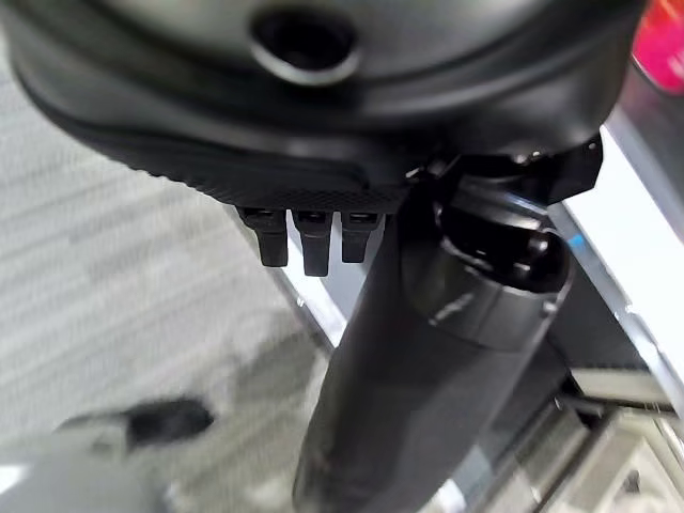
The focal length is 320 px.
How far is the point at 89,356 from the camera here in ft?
1.663

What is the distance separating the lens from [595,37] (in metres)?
0.042

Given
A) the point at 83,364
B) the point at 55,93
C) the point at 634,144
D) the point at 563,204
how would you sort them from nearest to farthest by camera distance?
the point at 55,93
the point at 634,144
the point at 563,204
the point at 83,364

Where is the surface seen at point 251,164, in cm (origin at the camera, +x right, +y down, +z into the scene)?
(-2.1, -2.1, 6.5)

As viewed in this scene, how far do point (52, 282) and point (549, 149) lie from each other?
691mm

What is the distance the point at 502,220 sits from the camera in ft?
0.215

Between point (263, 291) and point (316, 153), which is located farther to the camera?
point (263, 291)

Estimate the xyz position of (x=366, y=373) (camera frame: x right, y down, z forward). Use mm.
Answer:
(2, 28, 88)

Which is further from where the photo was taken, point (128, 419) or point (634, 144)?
point (128, 419)

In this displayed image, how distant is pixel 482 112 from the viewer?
0.163 ft

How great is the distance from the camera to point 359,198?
0.266ft

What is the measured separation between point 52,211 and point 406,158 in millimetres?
690

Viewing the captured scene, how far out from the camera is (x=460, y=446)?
90 mm

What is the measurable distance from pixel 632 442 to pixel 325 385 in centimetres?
71.9

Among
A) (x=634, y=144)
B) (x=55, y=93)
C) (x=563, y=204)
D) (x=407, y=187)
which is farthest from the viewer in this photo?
(x=563, y=204)

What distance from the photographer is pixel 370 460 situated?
0.305 ft

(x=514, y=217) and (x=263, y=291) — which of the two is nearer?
(x=514, y=217)

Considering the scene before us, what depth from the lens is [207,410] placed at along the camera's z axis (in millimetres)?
535

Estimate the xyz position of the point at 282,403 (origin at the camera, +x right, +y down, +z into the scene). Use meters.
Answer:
(-0.130, 0.234, 0.564)

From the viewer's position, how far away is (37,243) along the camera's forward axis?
515mm

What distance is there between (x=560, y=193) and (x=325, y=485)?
4.68 inches

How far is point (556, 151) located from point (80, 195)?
69.6cm

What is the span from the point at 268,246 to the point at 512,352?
0.119 m
